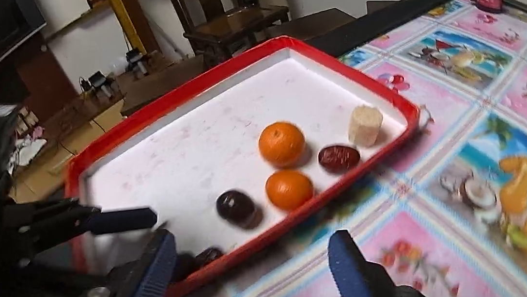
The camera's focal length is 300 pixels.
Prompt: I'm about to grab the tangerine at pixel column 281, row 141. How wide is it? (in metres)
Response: ~0.035 m

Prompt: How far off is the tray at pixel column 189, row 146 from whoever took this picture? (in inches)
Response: ~11.6 in

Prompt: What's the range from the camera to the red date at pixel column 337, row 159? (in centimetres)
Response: ~21.6 cm

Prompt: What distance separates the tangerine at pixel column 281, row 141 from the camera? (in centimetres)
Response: ~22.5 cm

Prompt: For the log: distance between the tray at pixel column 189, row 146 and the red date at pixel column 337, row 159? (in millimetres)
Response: ~149 mm

